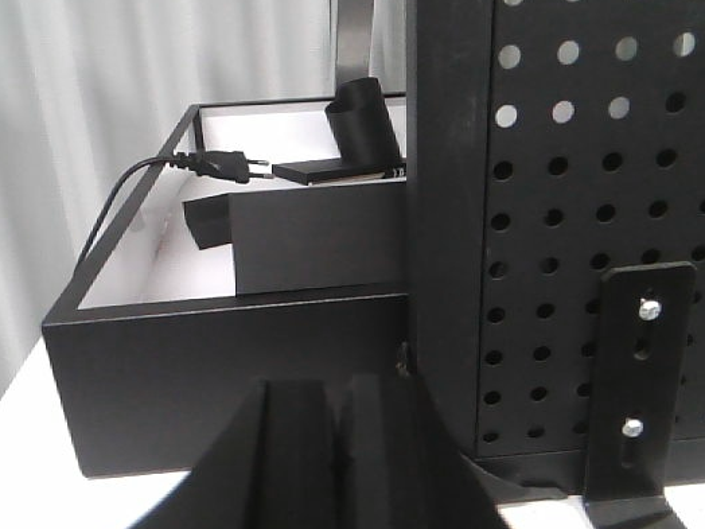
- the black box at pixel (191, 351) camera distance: 0.244 meters.
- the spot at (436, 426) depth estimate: 0.097 meters.
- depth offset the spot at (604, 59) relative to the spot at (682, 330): -0.035 meters.
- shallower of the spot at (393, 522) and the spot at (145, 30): The spot at (393, 522).
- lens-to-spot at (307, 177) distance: 0.532 meters.
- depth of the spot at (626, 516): 0.236 meters.
